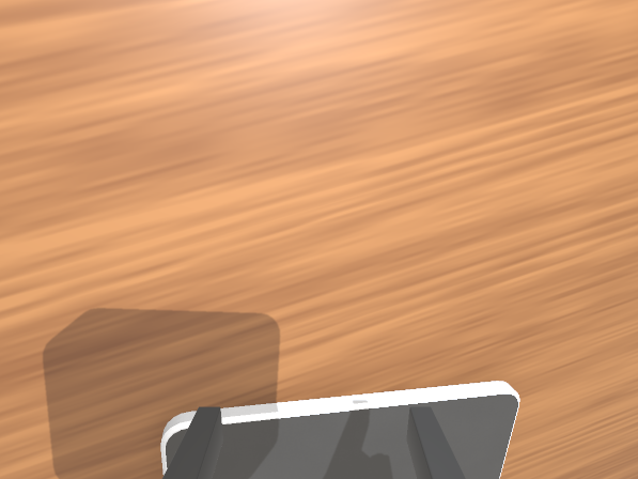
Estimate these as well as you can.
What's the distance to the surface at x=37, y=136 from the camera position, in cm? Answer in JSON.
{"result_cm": 11}
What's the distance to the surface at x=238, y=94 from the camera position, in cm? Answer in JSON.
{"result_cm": 12}
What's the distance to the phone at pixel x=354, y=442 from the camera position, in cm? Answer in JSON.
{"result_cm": 16}
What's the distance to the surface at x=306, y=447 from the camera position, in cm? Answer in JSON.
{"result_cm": 16}
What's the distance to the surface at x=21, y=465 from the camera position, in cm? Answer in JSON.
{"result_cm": 15}
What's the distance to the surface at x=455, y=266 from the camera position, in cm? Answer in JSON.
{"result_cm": 16}
